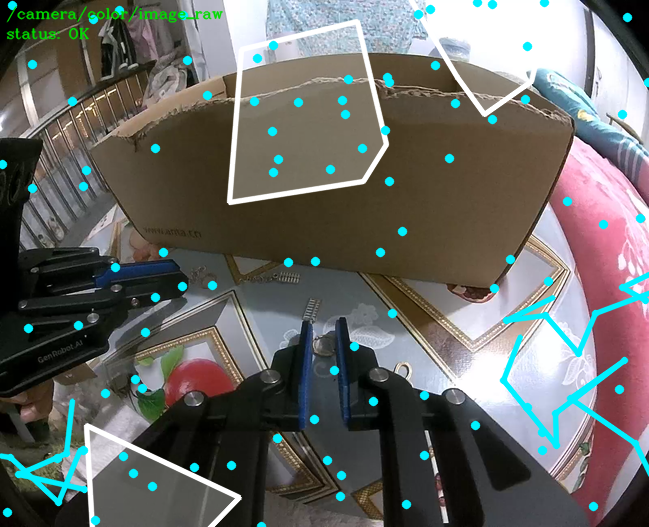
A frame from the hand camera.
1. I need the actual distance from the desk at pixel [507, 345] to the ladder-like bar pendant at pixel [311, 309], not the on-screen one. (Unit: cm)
11.8 cm
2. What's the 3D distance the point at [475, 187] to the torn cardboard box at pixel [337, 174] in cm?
5.9 cm
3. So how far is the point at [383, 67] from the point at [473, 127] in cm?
22.0 cm
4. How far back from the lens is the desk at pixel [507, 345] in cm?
10.8 cm
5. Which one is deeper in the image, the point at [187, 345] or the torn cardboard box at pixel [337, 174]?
the point at [187, 345]
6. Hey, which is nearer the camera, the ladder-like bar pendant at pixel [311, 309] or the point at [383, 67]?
the ladder-like bar pendant at pixel [311, 309]
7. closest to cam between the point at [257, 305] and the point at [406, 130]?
the point at [406, 130]
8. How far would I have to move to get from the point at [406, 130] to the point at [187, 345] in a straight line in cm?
15.9 cm
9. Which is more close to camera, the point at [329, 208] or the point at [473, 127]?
the point at [473, 127]
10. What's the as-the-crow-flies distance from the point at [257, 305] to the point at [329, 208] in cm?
7.3 cm
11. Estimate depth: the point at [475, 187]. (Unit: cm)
8.4 cm
